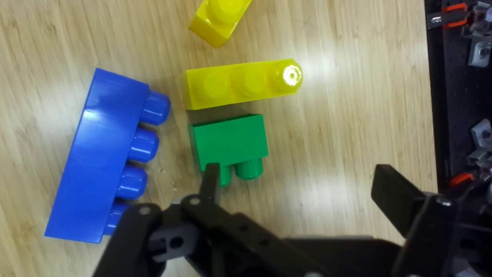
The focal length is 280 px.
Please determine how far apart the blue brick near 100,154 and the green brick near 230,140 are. Approximately 99 mm.
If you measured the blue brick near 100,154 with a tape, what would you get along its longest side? Approximately 127 mm.
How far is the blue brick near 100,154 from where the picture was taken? Approximately 208 mm.
